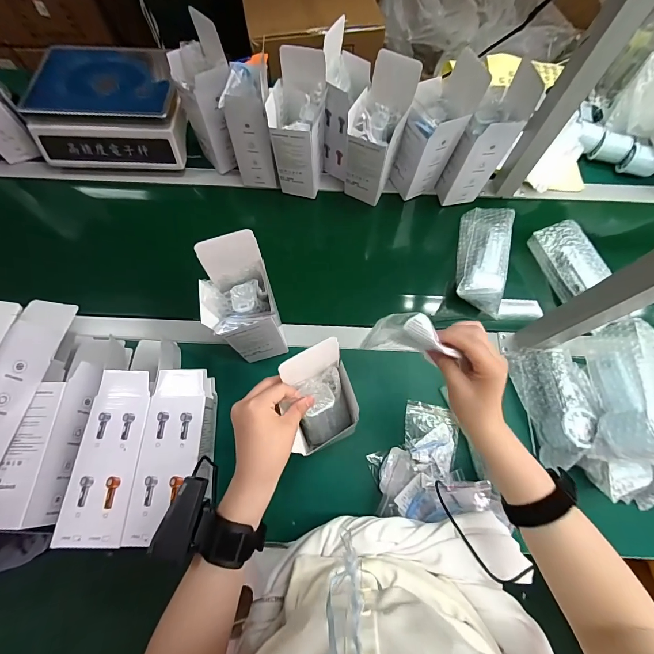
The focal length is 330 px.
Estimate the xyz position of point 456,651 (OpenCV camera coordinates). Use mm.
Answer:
(84, 209, 214)

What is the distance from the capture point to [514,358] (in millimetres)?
569

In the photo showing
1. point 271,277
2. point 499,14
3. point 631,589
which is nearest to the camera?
point 631,589

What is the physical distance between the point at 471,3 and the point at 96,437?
5.873 feet

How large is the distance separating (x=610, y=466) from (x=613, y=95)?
81.5 cm

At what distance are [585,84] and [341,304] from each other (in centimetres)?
68.6

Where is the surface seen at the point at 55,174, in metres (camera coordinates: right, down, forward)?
(-0.600, -0.336, 0.734)

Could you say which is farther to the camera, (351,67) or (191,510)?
(351,67)

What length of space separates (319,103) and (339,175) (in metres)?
0.173

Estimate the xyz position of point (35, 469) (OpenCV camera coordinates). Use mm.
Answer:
(-334, 163, 381)

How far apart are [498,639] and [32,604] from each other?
1.605 meters

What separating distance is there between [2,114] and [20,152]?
0.280ft

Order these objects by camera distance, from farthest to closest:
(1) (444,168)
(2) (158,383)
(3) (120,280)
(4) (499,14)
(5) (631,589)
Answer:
(4) (499,14) > (3) (120,280) > (1) (444,168) > (2) (158,383) > (5) (631,589)

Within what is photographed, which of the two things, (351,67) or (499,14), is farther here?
(499,14)

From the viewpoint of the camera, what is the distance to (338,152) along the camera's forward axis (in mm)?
651

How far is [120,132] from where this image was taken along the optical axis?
0.639 m

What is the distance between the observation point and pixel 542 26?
122.7cm

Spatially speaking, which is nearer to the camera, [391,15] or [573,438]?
[573,438]

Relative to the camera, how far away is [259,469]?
313 mm

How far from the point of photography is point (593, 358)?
1.736ft

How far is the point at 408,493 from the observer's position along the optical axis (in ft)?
1.588

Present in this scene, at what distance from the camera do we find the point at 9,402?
384mm

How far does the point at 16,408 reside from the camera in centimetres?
39.2
